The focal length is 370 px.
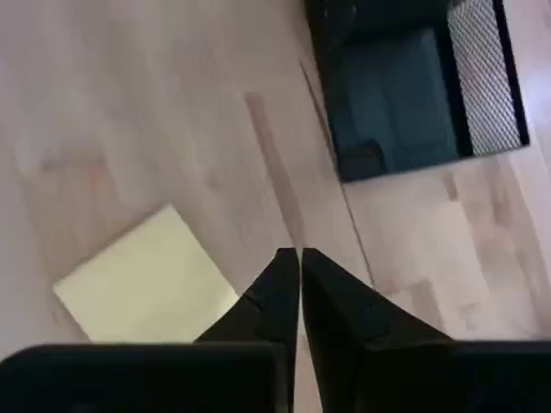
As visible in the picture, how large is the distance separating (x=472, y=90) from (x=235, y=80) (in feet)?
0.537

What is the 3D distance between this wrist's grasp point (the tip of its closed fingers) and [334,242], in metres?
0.137

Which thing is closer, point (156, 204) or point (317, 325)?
point (317, 325)

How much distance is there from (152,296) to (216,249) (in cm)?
4.5

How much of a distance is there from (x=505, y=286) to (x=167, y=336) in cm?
24.5

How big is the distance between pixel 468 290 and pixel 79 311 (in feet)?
0.840

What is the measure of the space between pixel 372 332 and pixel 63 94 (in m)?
0.209

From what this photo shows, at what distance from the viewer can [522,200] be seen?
28.8 centimetres

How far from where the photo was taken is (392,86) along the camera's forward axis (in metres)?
0.258

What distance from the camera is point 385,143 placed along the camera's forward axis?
0.255 m

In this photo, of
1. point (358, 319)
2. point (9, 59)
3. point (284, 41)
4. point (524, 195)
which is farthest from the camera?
point (524, 195)

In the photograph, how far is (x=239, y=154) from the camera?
0.228 m

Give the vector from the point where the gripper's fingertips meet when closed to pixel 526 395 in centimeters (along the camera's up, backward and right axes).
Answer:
(-0.1, 7.2, 1.6)

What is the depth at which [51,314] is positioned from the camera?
0.196 metres

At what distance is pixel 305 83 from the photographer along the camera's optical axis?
0.793ft

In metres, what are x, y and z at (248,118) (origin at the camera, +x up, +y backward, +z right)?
(0.054, -0.230, -0.017)

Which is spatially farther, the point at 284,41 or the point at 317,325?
the point at 284,41

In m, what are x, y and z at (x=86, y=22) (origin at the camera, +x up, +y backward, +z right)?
(0.103, -0.206, -0.106)

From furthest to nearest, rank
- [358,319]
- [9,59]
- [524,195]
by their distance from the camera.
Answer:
1. [524,195]
2. [9,59]
3. [358,319]

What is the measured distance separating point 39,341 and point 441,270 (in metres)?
0.253

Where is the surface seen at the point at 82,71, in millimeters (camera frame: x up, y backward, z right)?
(75, -204, -107)

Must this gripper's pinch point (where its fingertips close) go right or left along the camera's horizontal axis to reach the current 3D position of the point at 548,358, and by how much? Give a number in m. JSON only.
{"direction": "right", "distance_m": 0.017}

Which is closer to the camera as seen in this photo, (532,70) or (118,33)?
(118,33)

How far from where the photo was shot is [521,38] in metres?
0.294

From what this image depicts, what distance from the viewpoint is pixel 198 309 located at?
21.7cm

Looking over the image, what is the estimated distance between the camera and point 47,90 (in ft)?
0.653

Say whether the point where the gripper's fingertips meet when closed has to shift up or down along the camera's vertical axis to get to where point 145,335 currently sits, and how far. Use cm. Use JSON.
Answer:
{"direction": "down", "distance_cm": 5.4}
